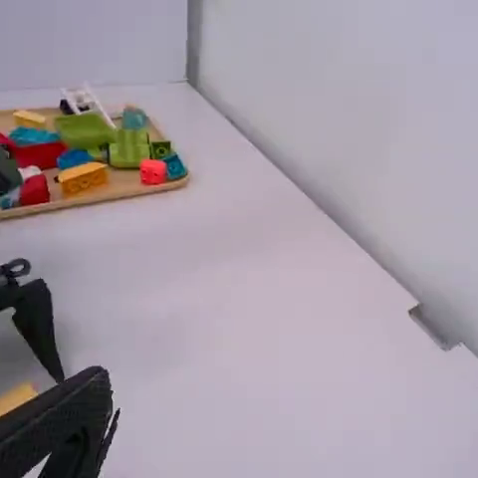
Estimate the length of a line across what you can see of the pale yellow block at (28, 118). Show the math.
Actual span ≈ 4.5 cm
Opposite edges: (14, 117), (45, 120)
Span in pixels = sqrt((45 - 14)^2 + (120 - 117)^2) = 31 px
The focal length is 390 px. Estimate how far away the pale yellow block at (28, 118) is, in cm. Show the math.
Distance from the camera = focal length * actual span / span in pixels = 390 * 4.5 / 31 = 56.6 cm
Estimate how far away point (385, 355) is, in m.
0.432
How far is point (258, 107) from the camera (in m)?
0.730
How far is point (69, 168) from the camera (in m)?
0.509
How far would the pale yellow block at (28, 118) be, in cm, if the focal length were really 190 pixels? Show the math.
Distance from the camera = focal length * actual span / span in pixels = 190 * 4.5 / 31 = 27.6 cm
